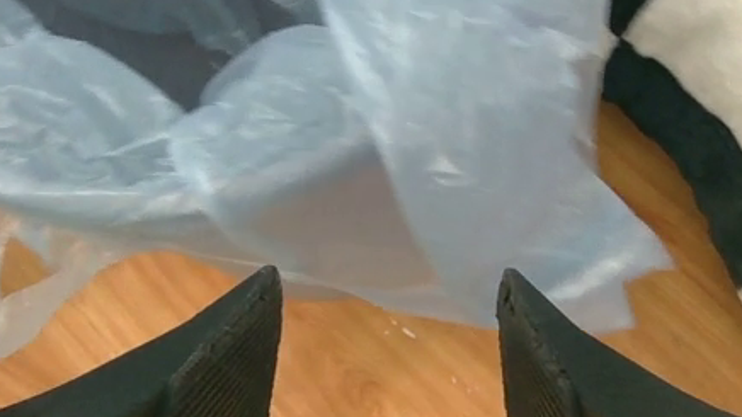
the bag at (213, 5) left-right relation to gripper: left
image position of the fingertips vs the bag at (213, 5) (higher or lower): lower
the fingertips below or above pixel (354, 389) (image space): above
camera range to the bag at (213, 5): 29.0 cm
